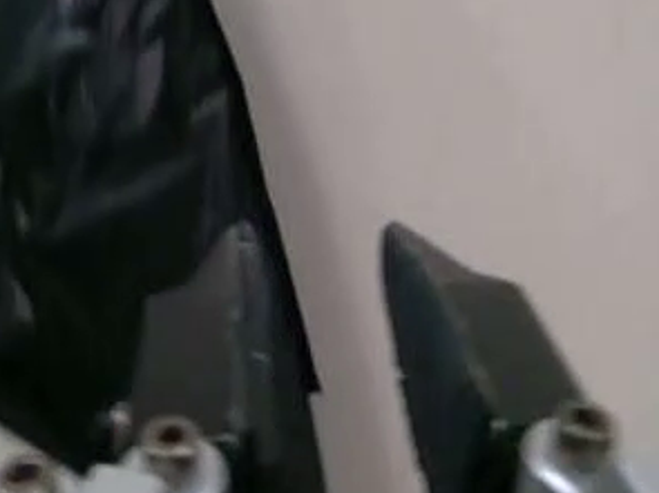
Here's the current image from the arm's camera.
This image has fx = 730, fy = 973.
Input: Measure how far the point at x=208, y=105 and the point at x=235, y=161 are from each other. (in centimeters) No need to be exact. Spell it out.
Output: two centimetres
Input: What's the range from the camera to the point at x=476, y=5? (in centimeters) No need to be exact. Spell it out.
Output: thirty-four centimetres
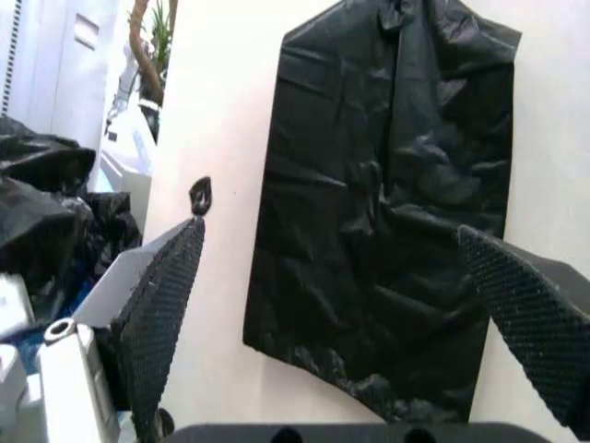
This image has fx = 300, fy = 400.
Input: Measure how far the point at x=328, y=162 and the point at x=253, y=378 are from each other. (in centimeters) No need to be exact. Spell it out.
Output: thirty-one centimetres
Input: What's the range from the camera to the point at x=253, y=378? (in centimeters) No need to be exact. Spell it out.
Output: fifty-three centimetres
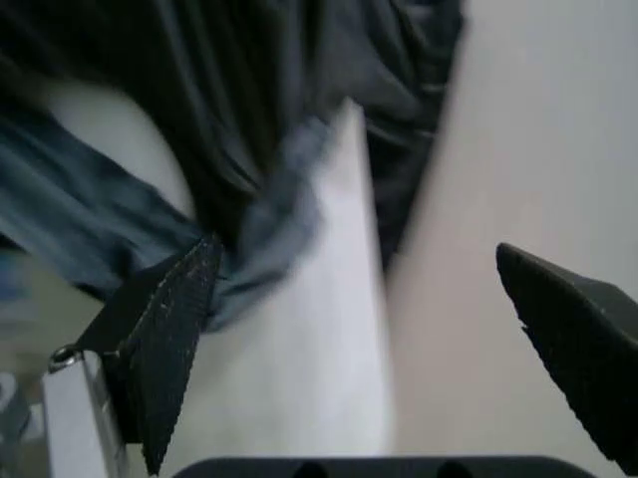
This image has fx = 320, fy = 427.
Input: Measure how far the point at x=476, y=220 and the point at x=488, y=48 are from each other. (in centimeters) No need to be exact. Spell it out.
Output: seventeen centimetres
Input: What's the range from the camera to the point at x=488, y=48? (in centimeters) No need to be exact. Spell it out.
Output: forty-two centimetres
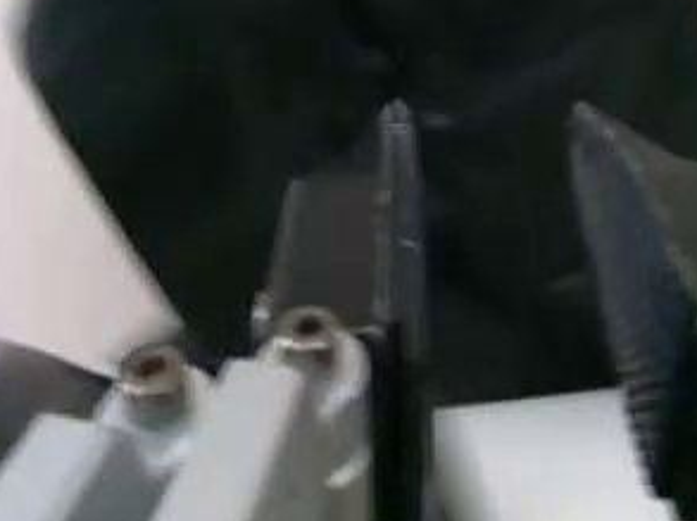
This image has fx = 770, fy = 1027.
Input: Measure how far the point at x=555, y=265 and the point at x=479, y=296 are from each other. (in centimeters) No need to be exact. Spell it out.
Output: five centimetres
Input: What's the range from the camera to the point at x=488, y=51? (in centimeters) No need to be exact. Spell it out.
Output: thirty-six centimetres
